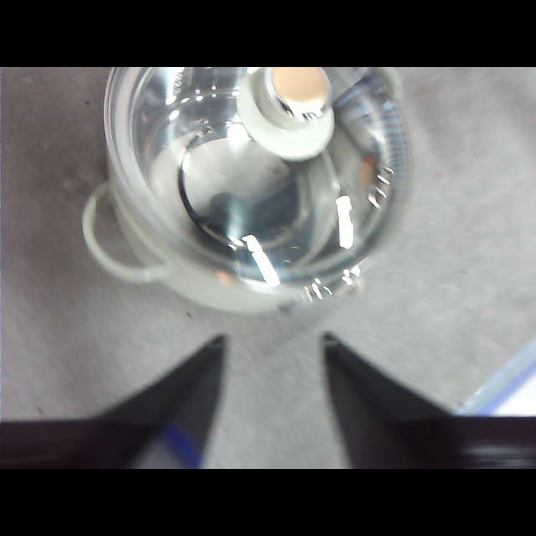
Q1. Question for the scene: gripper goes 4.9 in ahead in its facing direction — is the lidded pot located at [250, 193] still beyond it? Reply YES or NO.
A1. YES

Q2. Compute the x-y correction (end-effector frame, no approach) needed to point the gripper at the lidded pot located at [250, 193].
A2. 1.0 in left and 0.1 in up in the tool frame.

